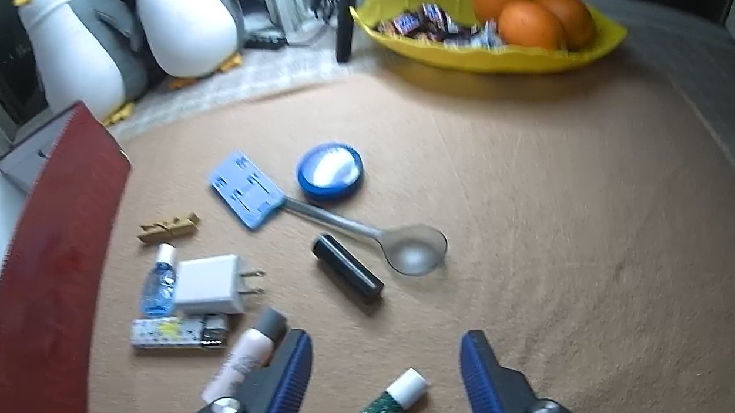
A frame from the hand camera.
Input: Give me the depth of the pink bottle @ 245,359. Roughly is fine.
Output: ~0.19 meters
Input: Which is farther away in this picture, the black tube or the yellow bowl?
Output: the yellow bowl
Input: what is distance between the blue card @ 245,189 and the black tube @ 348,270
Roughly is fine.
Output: ~0.12 meters
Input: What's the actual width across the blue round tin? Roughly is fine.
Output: ~0.05 meters
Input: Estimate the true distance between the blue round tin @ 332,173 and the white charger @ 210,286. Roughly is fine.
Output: ~0.12 meters
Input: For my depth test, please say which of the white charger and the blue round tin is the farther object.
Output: the blue round tin
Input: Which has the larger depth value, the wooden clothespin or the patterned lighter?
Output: the wooden clothespin
